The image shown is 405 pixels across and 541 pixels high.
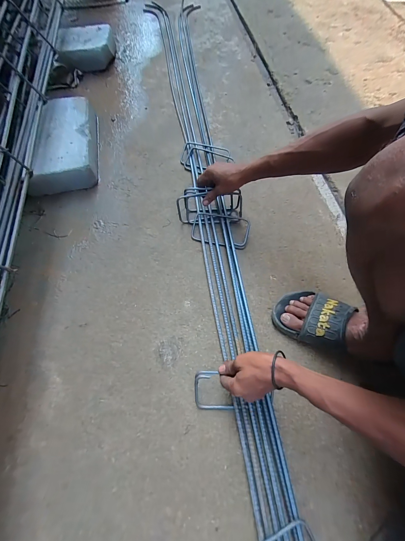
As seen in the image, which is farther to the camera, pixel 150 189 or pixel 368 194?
pixel 150 189

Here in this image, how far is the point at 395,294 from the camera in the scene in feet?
0.808

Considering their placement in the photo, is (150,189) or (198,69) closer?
(150,189)

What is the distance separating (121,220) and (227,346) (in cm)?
42.6

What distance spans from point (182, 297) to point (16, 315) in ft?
1.220

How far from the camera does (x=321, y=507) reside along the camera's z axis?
38.8 cm

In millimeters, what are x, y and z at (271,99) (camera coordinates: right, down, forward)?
(246, -610, 859)

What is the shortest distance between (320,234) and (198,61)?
888mm

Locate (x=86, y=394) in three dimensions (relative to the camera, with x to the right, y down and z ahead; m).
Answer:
(-0.227, 0.242, 0.470)

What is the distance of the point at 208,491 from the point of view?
403 mm

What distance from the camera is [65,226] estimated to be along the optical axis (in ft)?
2.103

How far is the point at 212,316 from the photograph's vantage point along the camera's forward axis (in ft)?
1.742

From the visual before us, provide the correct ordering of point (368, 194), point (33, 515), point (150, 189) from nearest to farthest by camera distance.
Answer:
point (368, 194) → point (33, 515) → point (150, 189)

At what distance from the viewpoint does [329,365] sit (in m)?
0.477

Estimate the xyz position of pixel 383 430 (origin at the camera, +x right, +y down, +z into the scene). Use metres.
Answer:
(0.199, 0.176, 0.266)

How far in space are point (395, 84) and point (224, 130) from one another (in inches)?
24.67

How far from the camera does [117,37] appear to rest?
1.080 metres

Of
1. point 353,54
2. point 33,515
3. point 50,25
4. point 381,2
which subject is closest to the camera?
point 33,515

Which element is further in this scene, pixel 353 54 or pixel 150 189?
pixel 353 54

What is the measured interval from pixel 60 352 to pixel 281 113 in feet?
3.173

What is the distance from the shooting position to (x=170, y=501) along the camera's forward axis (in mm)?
397

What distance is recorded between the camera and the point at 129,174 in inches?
28.14

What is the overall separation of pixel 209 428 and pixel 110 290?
1.163ft
